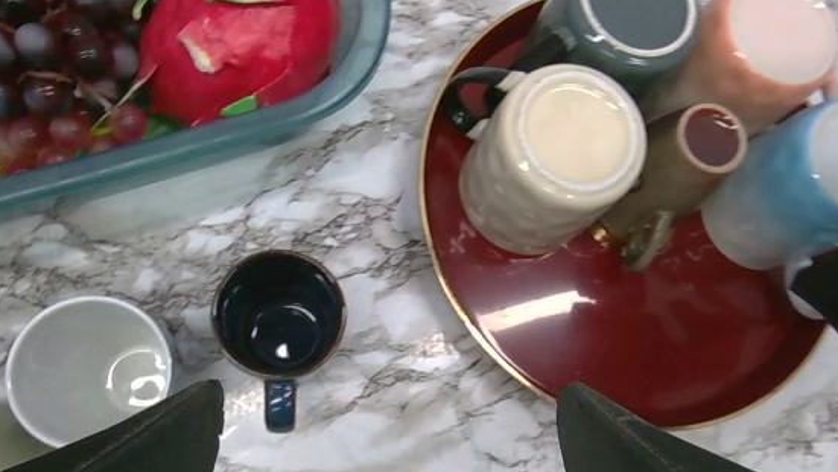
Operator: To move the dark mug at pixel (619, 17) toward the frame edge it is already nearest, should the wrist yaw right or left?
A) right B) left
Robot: B
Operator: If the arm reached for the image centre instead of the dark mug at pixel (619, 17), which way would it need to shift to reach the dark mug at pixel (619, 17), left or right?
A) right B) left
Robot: A
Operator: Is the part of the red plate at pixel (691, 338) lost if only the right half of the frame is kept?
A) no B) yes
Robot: A
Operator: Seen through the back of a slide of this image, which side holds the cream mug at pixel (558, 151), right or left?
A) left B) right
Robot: A
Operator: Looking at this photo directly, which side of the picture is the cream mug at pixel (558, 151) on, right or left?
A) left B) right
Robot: B
